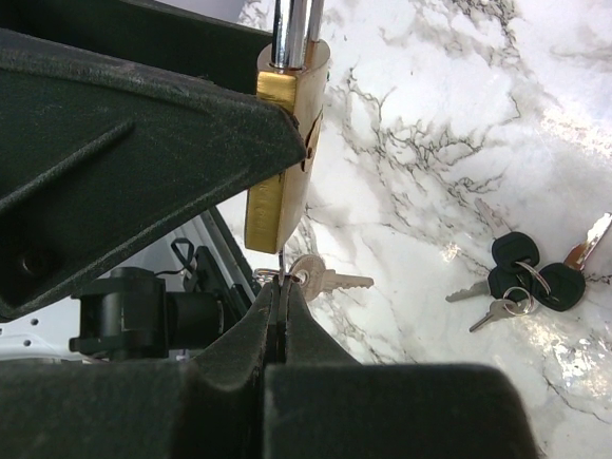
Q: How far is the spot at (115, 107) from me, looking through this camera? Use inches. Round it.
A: 3
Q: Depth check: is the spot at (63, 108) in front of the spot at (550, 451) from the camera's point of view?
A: Yes.
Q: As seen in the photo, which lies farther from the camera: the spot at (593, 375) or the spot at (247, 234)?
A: spot at (593, 375)
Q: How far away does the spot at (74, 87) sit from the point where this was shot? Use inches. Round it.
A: 3
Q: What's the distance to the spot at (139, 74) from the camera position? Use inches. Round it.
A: 3
